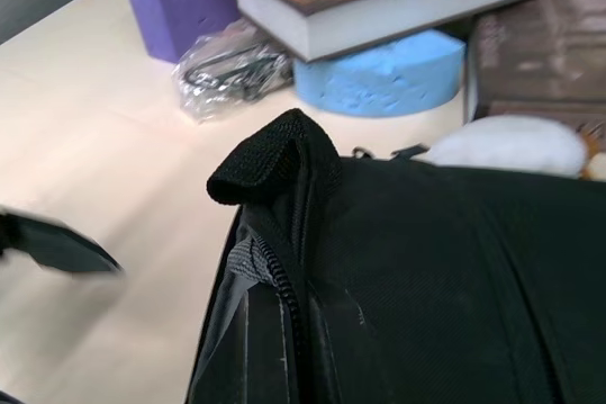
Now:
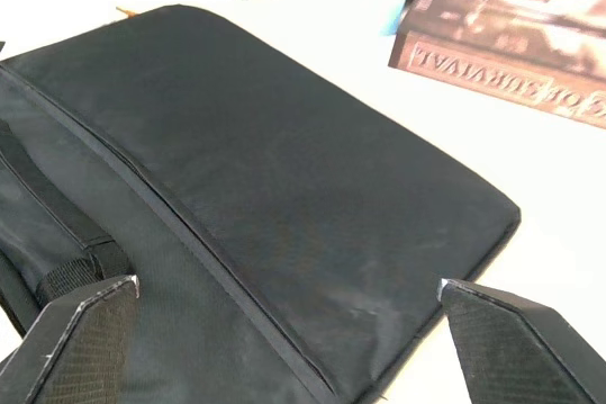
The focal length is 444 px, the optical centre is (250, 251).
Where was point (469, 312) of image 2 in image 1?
on the gripper
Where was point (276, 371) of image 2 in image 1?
out of view
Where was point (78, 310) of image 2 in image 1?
on the gripper
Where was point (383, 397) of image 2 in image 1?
out of view
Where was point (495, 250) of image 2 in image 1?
out of view
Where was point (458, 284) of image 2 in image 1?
on the gripper
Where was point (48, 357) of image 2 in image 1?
on the gripper
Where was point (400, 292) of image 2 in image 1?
out of view
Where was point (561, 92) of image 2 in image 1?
out of view
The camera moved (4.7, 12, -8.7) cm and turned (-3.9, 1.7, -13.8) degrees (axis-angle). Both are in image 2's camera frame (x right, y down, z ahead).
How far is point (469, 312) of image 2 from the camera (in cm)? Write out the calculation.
In image 1: it moves with the camera, so can't triangulate
Depth ≈ 9.2 cm
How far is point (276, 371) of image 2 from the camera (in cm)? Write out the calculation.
In image 1: out of view, so can't triangulate
Depth ≈ 23.6 cm
